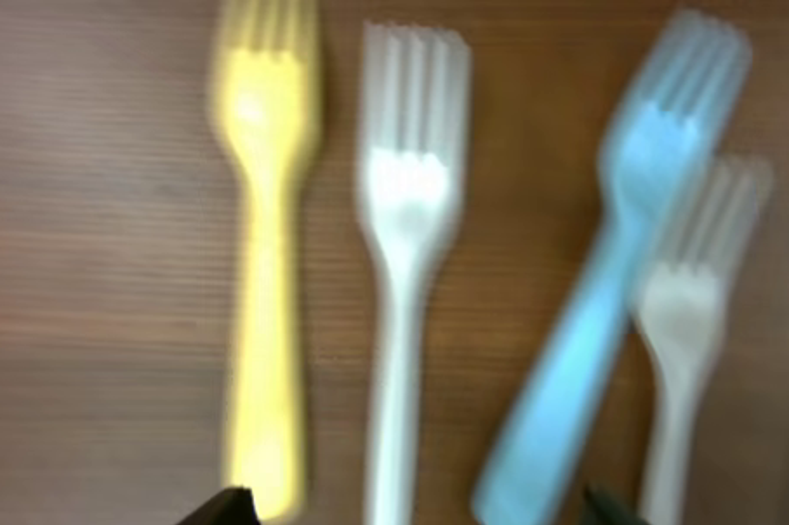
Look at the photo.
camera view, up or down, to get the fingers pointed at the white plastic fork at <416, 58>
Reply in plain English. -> Camera frame says up.
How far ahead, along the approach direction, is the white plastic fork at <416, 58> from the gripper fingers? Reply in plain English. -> The white plastic fork at <416, 58>: 11.0 cm.
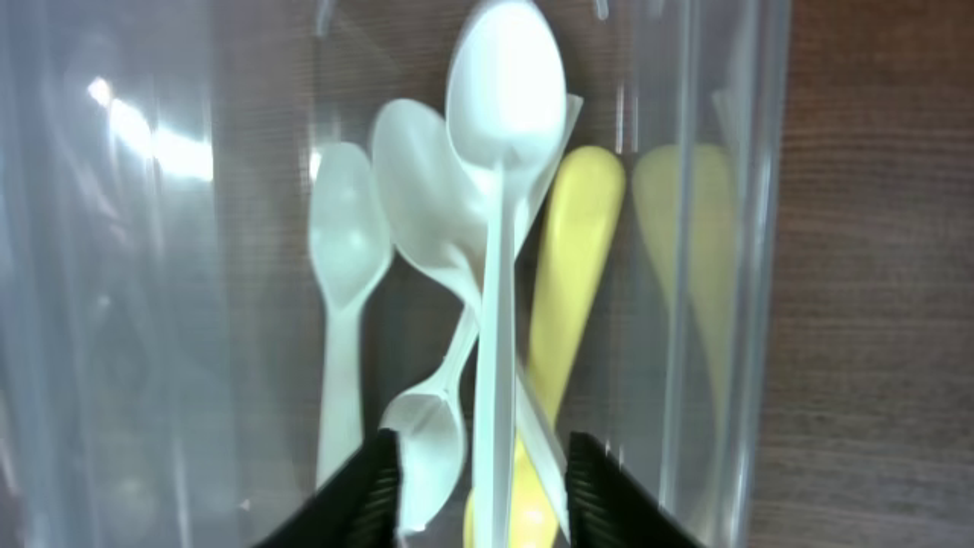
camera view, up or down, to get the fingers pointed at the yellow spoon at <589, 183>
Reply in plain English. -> Camera frame says up.
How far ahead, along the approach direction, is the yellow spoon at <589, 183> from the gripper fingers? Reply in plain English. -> The yellow spoon at <589, 183>: 7.4 cm.
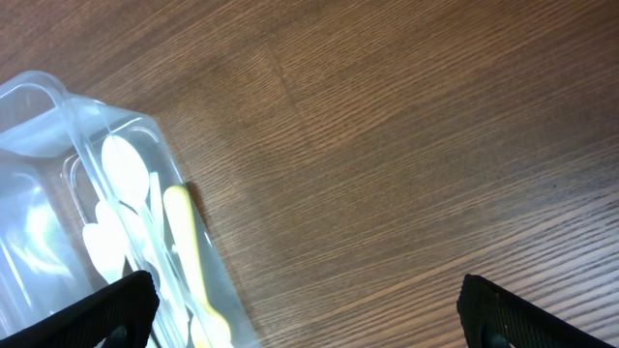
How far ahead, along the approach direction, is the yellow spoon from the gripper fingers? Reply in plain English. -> The yellow spoon: 15.9 cm.
